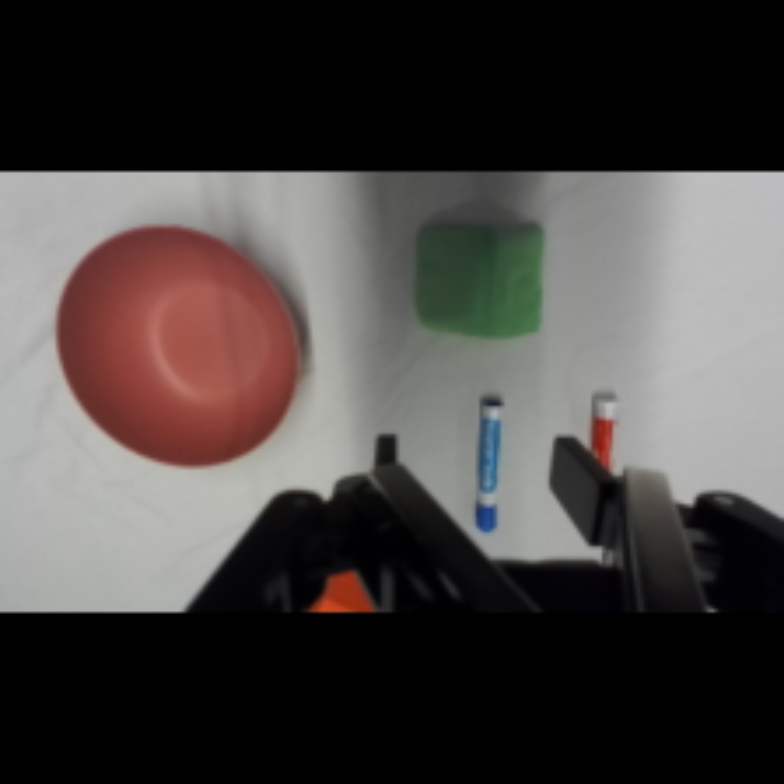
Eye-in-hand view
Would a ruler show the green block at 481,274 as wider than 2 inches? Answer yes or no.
yes
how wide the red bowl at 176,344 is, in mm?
Just about 180 millimeters.
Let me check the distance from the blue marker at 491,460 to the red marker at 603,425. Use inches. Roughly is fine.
It comes to 4 inches.
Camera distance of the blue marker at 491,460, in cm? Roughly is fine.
37 centimeters or so.
